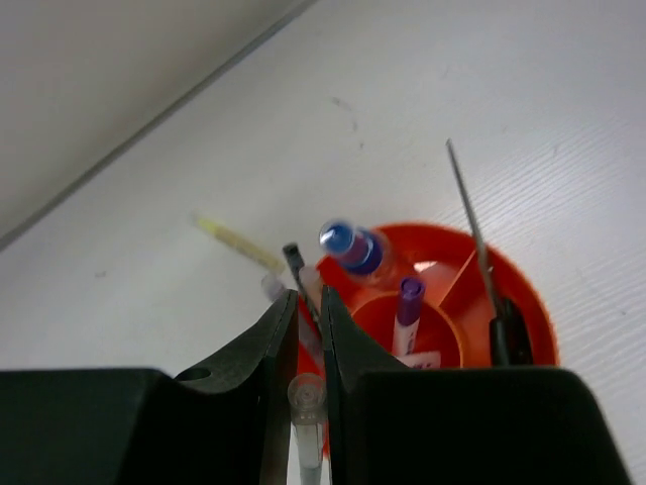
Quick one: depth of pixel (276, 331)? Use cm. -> 10.0
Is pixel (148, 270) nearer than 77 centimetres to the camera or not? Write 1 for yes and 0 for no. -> 1
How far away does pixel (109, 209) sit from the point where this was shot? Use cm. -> 45.5
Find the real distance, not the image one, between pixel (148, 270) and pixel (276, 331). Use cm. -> 36.0
